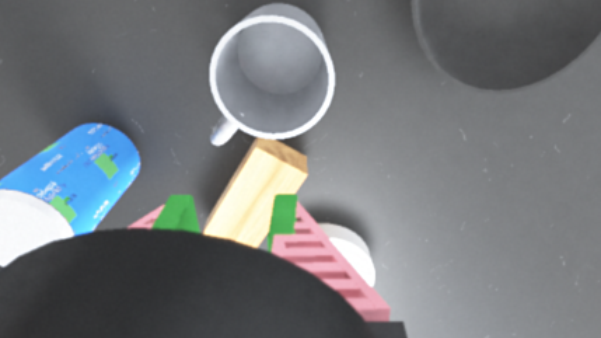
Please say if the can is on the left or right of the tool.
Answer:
left
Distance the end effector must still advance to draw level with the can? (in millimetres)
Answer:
around 99 millimetres
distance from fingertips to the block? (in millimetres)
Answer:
around 203 millimetres
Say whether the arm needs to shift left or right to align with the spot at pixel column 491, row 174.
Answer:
right
